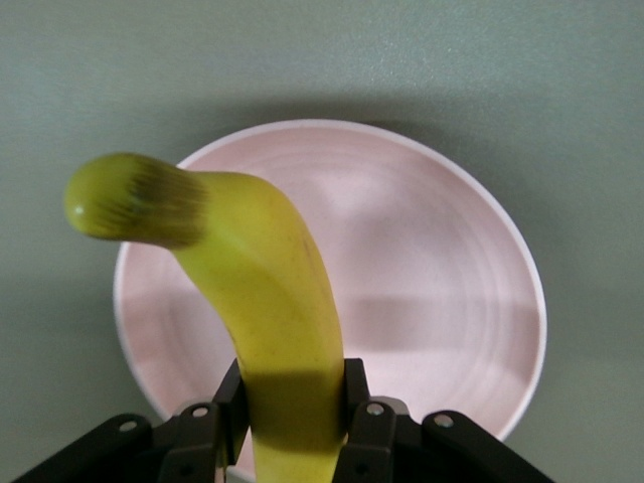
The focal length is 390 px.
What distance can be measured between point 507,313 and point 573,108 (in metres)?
0.088

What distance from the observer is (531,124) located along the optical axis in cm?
15.9

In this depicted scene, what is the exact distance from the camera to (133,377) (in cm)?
23.7

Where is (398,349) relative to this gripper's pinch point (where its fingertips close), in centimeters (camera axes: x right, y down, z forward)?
(4.7, -0.8, 2.7)

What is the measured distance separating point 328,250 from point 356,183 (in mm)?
34

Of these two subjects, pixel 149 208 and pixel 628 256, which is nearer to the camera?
pixel 149 208

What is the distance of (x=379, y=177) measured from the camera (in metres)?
0.163

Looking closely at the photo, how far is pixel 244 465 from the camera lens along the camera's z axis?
186mm

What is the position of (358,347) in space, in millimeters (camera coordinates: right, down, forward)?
(17, 52, 193)

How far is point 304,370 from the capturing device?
0.120 m

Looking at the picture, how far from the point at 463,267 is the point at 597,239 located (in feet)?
0.200

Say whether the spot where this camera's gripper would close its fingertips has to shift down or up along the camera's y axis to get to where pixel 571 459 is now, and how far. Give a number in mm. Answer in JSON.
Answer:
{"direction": "down", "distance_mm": 57}

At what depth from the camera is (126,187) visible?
7.9 centimetres

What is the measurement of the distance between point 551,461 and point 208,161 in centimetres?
23.5

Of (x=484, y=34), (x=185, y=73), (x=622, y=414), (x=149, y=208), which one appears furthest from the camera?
(x=622, y=414)

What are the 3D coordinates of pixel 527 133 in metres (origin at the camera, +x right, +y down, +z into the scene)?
(0.084, -0.046, 0.161)

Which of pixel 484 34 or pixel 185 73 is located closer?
pixel 484 34

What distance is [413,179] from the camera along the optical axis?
0.517ft

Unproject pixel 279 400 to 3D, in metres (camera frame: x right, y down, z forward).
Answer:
(-0.014, 0.051, 0.124)

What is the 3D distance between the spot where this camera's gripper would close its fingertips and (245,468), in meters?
0.060

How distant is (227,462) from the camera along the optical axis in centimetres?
12.0

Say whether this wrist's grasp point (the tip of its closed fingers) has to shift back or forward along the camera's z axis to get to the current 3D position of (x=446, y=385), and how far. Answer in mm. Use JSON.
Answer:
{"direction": "forward", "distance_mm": 26}

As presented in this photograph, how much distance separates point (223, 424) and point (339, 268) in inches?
3.38

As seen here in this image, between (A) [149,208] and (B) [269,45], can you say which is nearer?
(A) [149,208]

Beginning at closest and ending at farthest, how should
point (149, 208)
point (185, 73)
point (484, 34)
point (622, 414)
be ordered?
point (149, 208), point (484, 34), point (185, 73), point (622, 414)

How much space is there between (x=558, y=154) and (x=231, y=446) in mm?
167

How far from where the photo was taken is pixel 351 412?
125 millimetres
